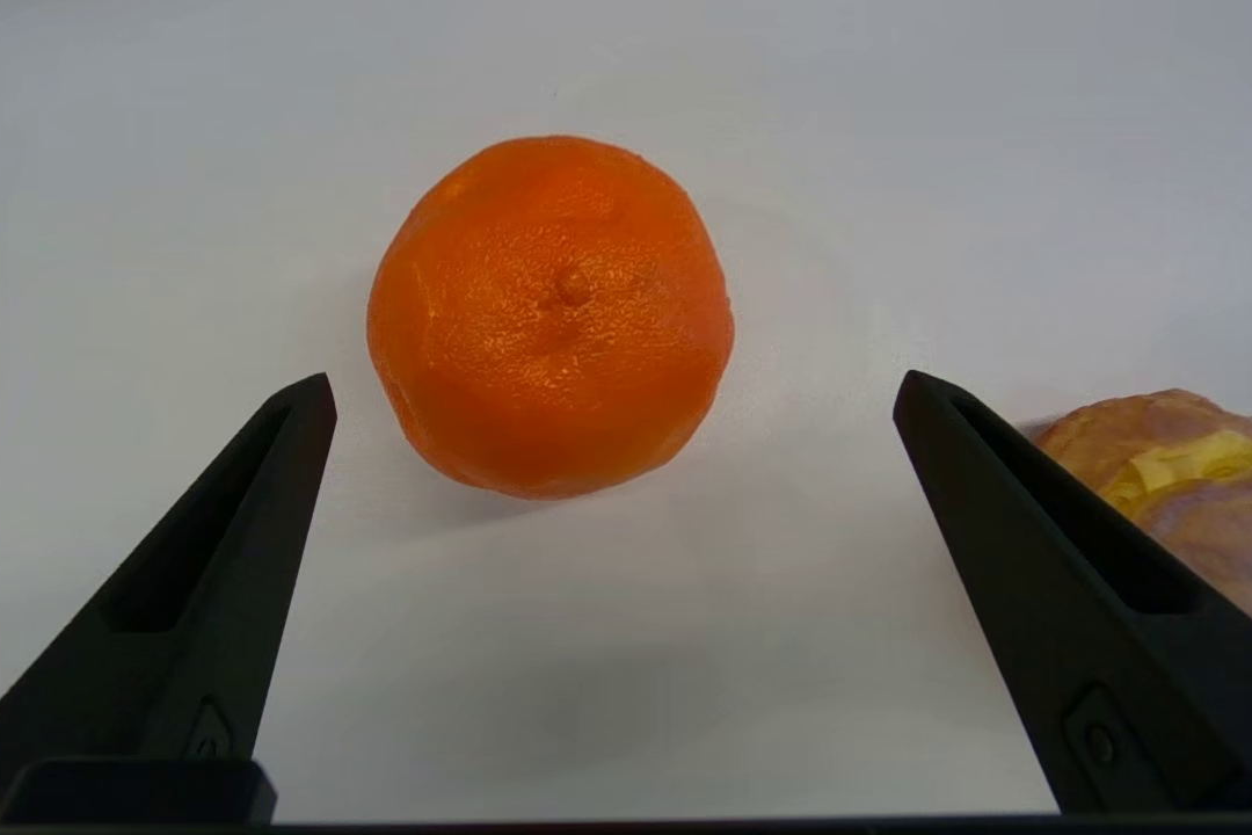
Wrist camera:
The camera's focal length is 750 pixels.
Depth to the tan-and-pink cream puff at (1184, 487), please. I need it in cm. 15.5 cm
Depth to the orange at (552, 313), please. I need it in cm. 13.0 cm
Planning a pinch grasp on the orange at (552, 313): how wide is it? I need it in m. 0.069 m
